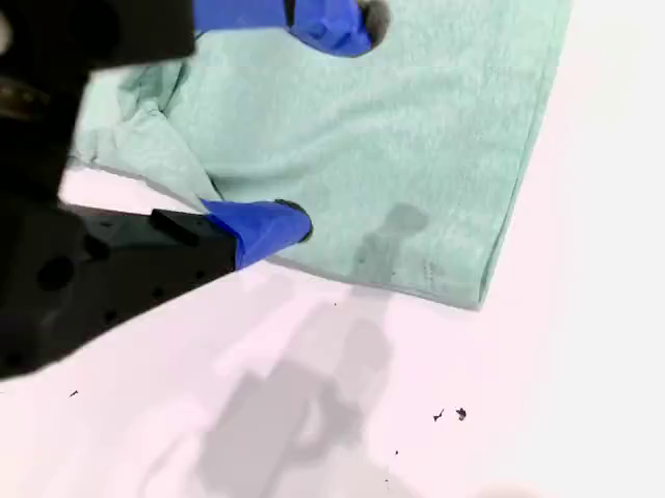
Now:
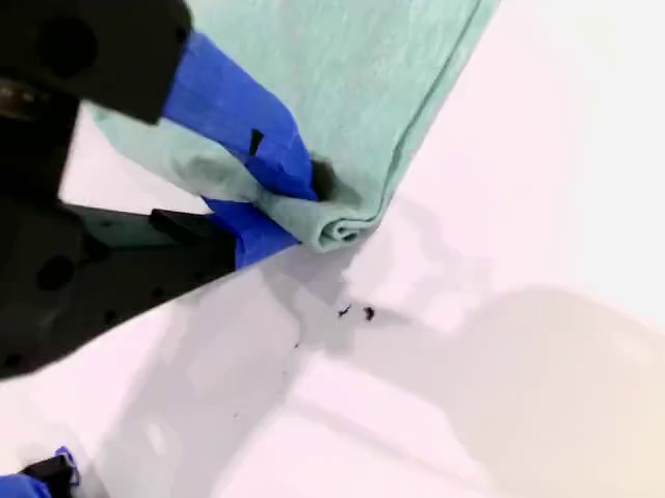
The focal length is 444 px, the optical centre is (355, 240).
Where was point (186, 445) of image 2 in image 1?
out of view
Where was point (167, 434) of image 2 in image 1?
out of view
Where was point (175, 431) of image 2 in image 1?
out of view
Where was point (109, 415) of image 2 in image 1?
out of view
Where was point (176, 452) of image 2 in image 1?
out of view
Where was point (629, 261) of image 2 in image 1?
out of view
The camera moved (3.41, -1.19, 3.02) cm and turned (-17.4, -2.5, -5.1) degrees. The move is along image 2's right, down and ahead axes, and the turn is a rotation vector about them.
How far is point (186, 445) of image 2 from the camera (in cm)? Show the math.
Same point in image 1: out of view, so can't triangulate
Estimated depth ≈ 13.9 cm
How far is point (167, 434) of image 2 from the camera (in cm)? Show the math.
Same point in image 1: out of view, so can't triangulate
Estimated depth ≈ 14.3 cm
